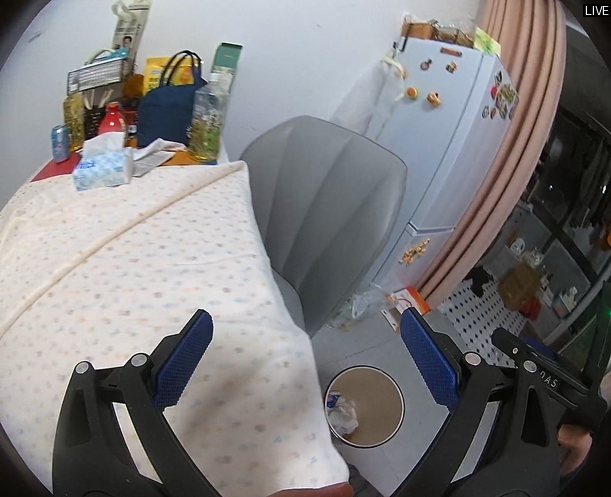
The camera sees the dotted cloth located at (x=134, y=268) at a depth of 255mm.
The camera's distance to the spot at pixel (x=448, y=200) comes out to 894mm.
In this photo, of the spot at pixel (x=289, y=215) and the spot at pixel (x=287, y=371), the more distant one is the spot at pixel (x=289, y=215).
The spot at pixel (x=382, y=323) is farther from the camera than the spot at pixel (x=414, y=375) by 231mm.
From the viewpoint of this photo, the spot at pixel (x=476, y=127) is 640mm away.
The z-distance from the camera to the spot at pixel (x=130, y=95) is 548mm.
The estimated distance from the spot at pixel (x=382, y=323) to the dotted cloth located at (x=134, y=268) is 1269mm.
